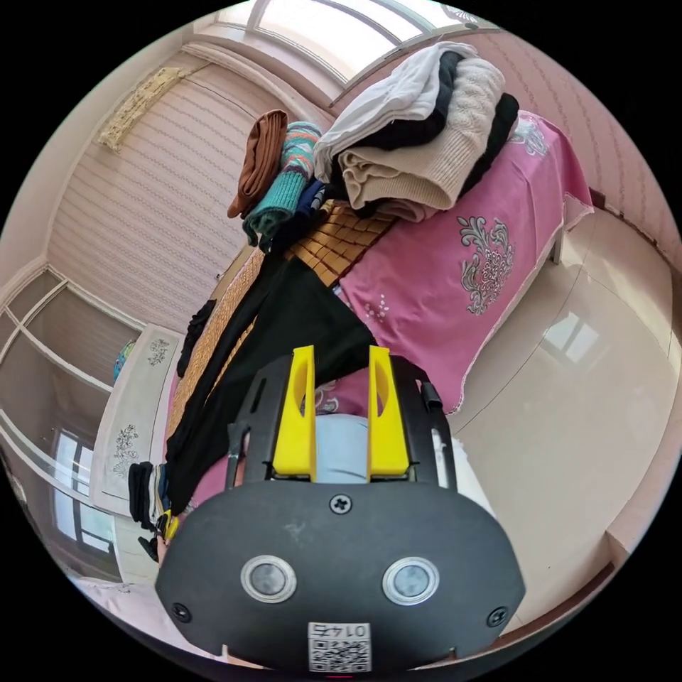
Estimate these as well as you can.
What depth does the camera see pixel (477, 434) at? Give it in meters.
Roughly 0.501 m.
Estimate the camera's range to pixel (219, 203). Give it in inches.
It's about 52.4 in away.
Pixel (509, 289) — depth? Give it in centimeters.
Roughly 27.7 cm.
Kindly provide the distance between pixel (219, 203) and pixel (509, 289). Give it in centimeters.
Roughly 215.7 cm in a straight line.
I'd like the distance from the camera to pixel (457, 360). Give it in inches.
Looks like 11.6 in.
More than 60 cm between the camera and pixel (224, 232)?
Yes
